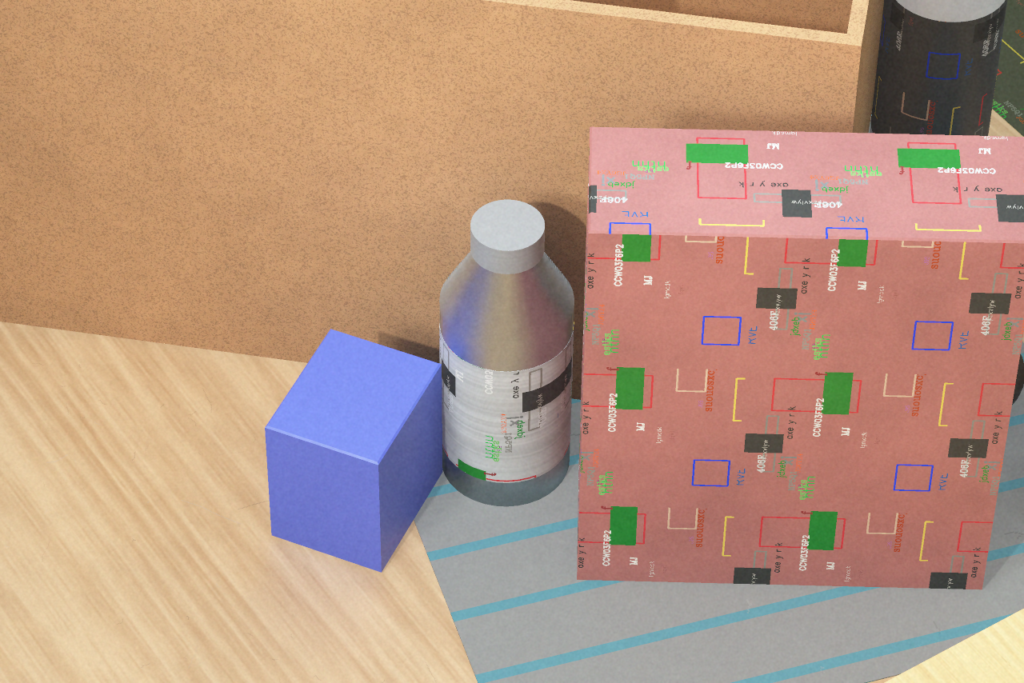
How far apart are the box located at 797,355 and the bottle located at 506,361 in real space, point to point?
[a] 0.4ft
[b] 0.9ft
[c] 3.8ft
[d] 1.8ft
[a]
Say the depth of the box located at 797,355.
[a] 14.4ft
[b] 4.4ft
[c] 8.0ft
[b]
Tell me how far into the scene the point at 398,83 sits, measured from the camera.
[a] 2.8ft
[b] 4.6ft
[c] 7.6ft
[b]
If you stretched a string from the point at 966,568 straight to the point at 398,83, how long would it be?
[a] 1.0ft
[b] 0.5ft
[a]
Say the depth of the bottle located at 506,361.
[a] 4.6ft
[b] 3.0ft
[a]
What's the distance to the point at 405,303 from the camera position?
[a] 4.9ft
[b] 2.5ft
[a]
How far off is the point at 598,381 from whoever took this picture?
[a] 7.9ft
[b] 14.1ft
[c] 25.1ft
[d] 4.4ft
[d]
What's the straight distance from the point at 338,80 over to the point at 444,263?
[a] 0.3ft
[b] 1.4ft
[c] 0.2ft
[d] 0.7ft
[a]
